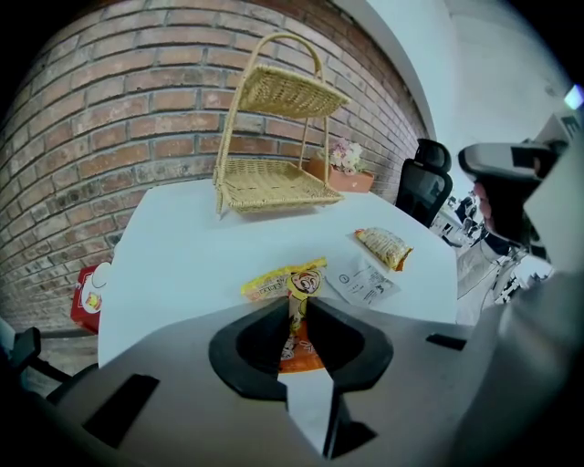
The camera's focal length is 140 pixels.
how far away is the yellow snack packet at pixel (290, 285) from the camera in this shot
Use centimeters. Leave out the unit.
11.0
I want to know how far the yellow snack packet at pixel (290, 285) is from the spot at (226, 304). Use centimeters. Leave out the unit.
7.0
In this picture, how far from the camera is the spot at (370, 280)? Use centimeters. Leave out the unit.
16.4
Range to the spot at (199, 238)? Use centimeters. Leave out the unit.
17.7
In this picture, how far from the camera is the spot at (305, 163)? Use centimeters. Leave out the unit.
50.5
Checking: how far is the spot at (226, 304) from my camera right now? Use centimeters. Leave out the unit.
11.9
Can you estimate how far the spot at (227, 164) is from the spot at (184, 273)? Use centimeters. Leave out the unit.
30.0
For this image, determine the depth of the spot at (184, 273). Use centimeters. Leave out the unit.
13.1
